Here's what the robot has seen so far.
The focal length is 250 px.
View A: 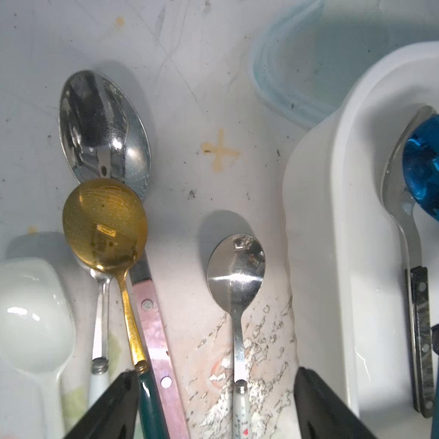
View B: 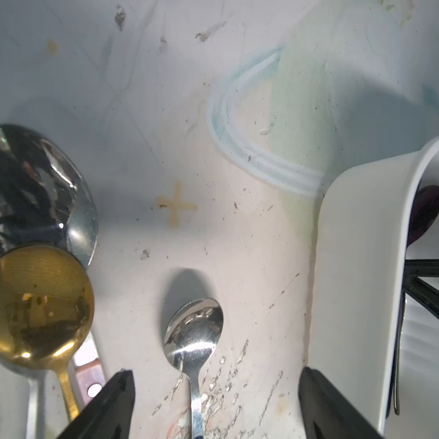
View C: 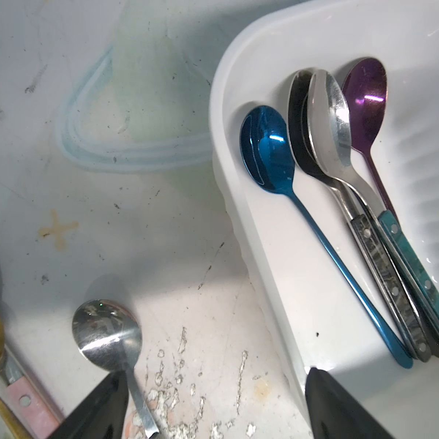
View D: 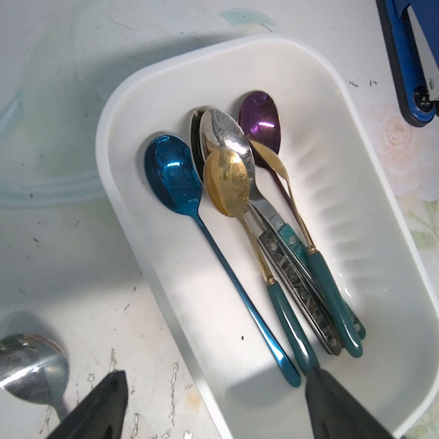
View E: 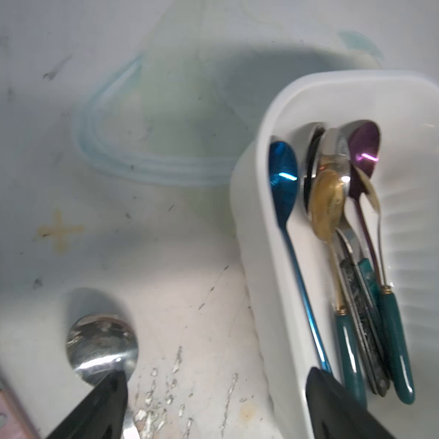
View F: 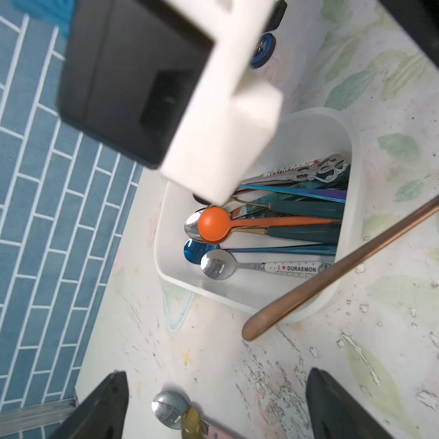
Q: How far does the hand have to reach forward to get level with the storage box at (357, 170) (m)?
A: 0.104 m
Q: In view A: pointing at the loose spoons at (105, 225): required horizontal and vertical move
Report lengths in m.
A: 0.057 m left, 0.034 m up
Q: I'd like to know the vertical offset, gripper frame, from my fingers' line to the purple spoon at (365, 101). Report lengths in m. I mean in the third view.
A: 0.085 m up
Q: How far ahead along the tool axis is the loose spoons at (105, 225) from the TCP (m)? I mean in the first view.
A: 0.049 m
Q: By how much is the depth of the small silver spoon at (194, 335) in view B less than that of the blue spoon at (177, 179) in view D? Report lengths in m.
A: 0.044 m
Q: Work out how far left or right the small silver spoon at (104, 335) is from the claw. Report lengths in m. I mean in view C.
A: 0.064 m left
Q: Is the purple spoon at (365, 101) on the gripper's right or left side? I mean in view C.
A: right
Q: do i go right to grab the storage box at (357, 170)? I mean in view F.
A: yes
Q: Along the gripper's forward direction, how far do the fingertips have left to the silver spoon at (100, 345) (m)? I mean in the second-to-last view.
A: 0.027 m
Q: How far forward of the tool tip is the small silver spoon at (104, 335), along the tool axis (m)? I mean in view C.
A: 0.037 m
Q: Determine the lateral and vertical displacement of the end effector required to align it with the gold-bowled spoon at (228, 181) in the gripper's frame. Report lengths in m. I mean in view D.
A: 0.007 m right, 0.038 m up
